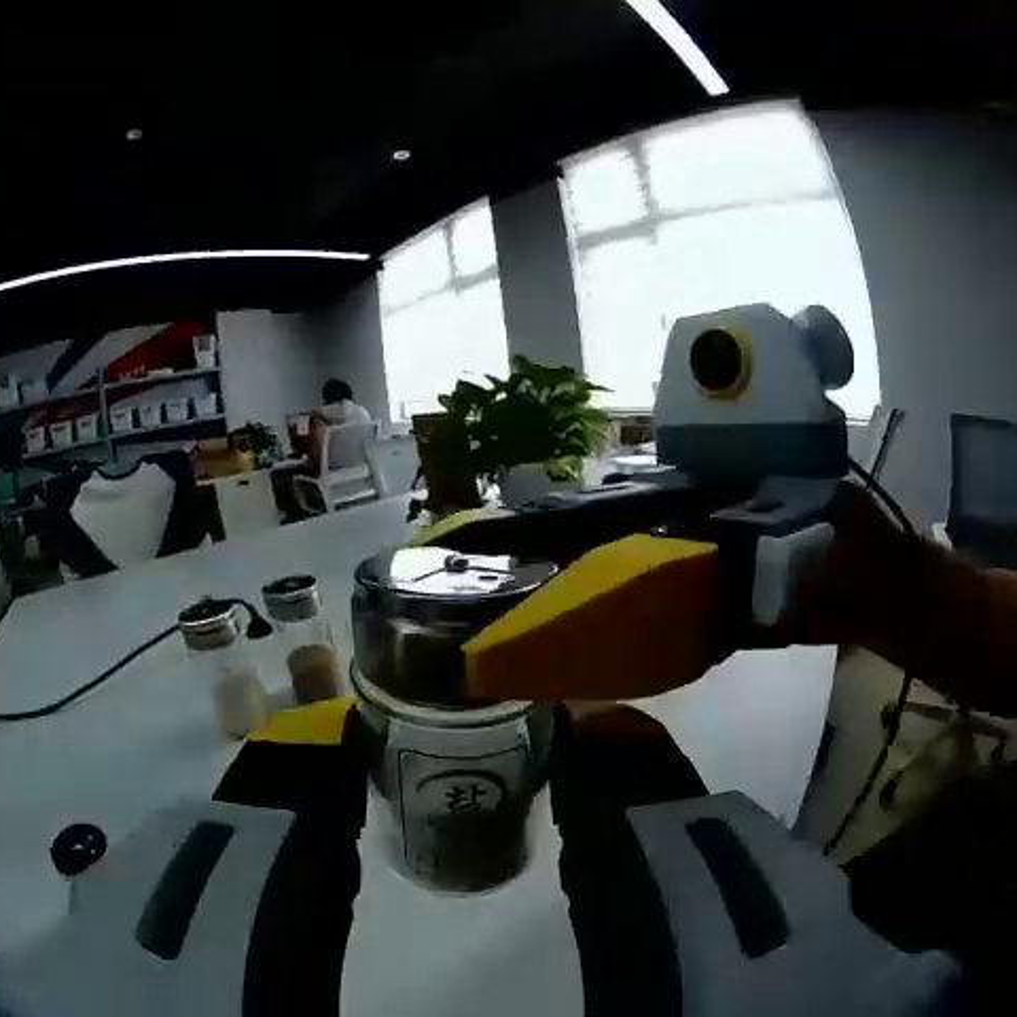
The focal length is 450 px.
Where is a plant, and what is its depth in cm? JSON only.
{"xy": [534, 414], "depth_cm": 93.5}
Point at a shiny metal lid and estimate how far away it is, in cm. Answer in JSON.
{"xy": [420, 598], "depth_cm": 7.9}
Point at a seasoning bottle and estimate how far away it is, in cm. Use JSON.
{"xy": [215, 636], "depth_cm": 31.9}
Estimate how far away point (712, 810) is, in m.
0.051
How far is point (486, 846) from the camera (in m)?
0.082
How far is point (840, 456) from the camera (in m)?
0.118
